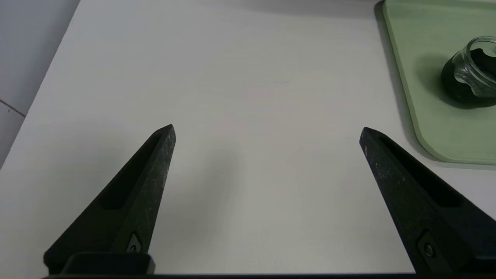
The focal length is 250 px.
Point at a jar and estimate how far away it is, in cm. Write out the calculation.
Position in the image: (469, 70)
Opposite edges: (468, 43), (468, 107)
Span in pixels = 107 - 43 = 64 px
Physical span: about 7.3 cm
Depth = focal length * physical span / span in pixels = 250 * 7.3 / 64 = 28.5 cm
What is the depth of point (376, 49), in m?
0.34
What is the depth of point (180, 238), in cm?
22.1
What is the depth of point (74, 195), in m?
0.23
